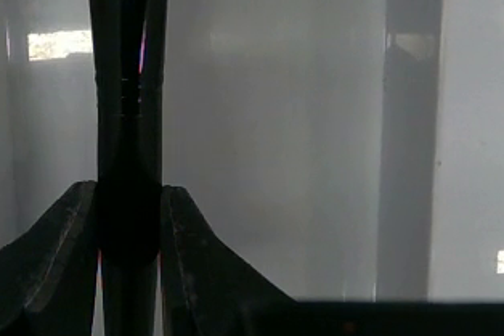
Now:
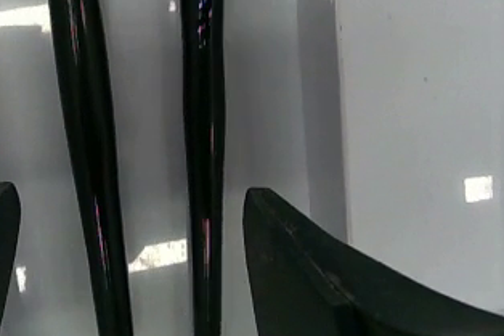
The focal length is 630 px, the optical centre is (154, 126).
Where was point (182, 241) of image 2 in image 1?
out of view
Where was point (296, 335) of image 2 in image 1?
on the gripper
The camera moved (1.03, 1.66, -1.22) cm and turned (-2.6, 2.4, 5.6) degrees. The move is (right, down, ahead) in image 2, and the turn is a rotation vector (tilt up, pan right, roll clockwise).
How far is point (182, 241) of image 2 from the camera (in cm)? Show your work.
Match in image 1: out of view, so can't triangulate
Depth ~ 19.0 cm
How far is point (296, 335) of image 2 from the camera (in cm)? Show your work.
Match in image 1: it moves with the camera, so can't triangulate
Depth ~ 9.9 cm
